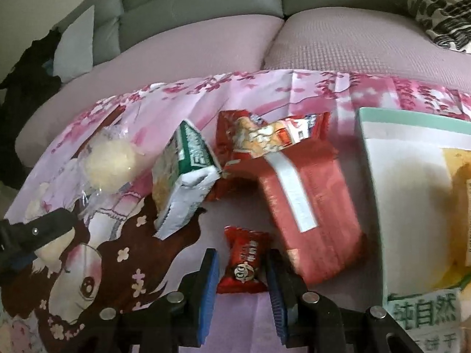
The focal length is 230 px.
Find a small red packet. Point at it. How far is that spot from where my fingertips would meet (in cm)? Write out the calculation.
Where the fingertips would meet: at (242, 258), depth ≈ 12.9 cm
Small red packet: at (249, 245), depth ≈ 12.2 cm
Ahead = object depth - fingertip depth = 12.2 - 12.9 = -0.7 cm
Right of the fingertips ≈ 0.4 cm
Down from the fingertips ≈ -0.9 cm
Distance = sqrt(ahead^2 + right^2 + down^2) = sqrt((-0.7)^2 + 0.4^2 + (-0.9)^2) = 1.2 cm
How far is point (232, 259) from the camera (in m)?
0.119
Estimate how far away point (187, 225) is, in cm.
15.7
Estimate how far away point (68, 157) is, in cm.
25.8
